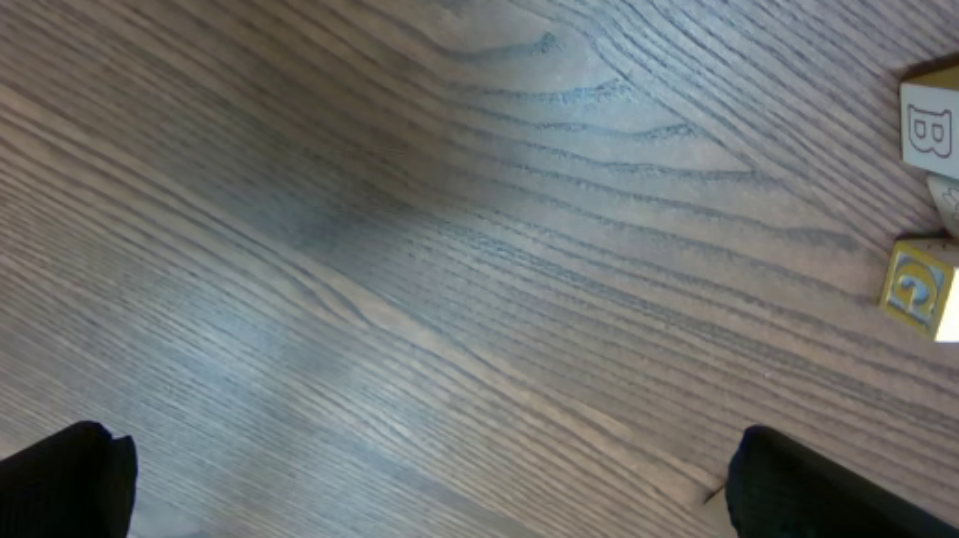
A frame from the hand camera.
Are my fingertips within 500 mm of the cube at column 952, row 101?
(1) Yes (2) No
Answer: 1
